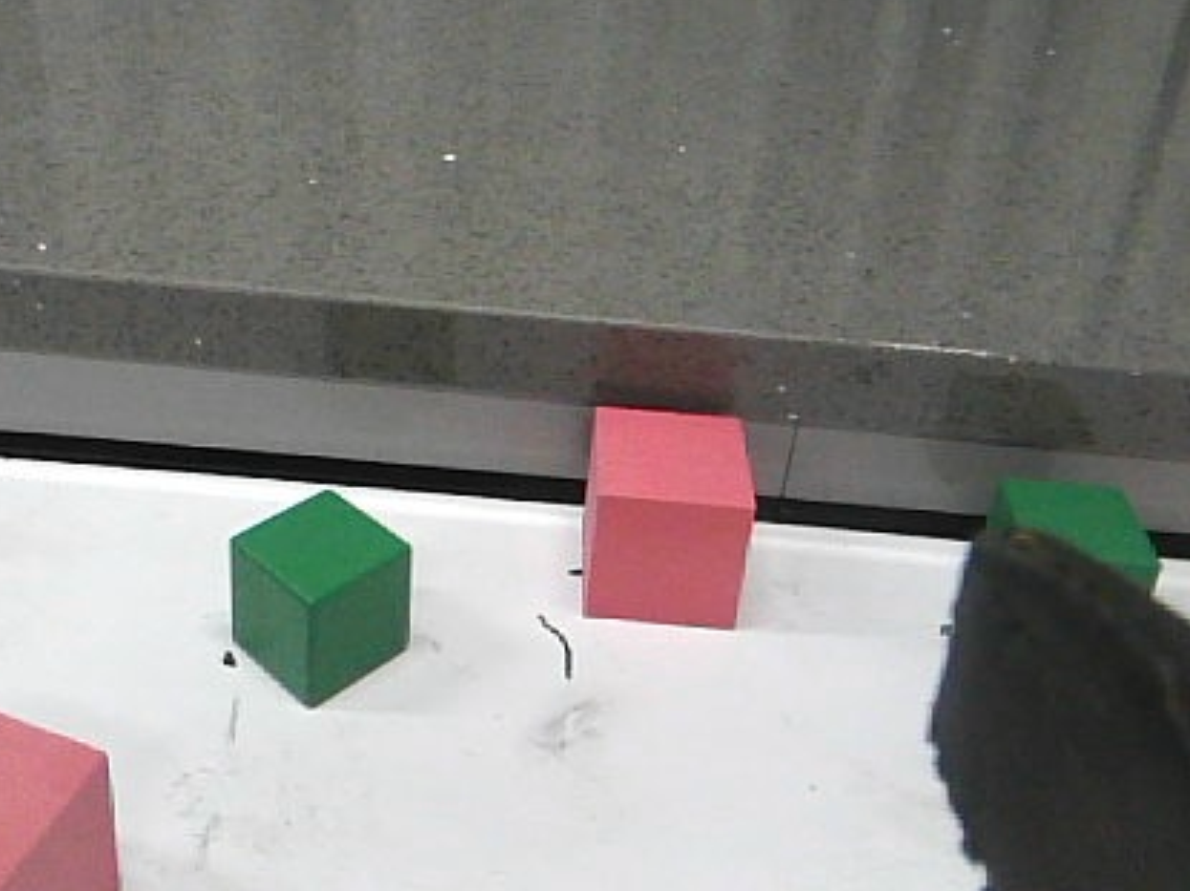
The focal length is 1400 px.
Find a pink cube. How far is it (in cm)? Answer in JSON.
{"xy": [672, 508], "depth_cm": 52.4}
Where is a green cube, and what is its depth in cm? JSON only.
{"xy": [322, 571], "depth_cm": 49.5}
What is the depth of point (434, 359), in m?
0.590
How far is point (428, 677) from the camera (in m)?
0.520
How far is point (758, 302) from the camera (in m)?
0.592
